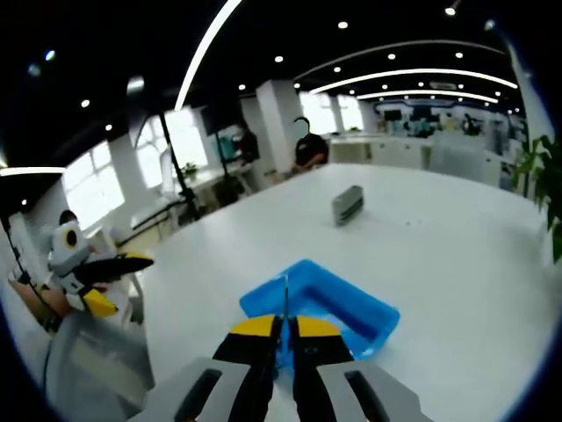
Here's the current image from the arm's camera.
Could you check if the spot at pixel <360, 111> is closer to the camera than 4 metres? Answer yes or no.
No.
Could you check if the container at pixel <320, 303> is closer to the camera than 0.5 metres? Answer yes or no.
Yes.
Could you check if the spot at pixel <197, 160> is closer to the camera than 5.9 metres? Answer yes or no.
Yes.
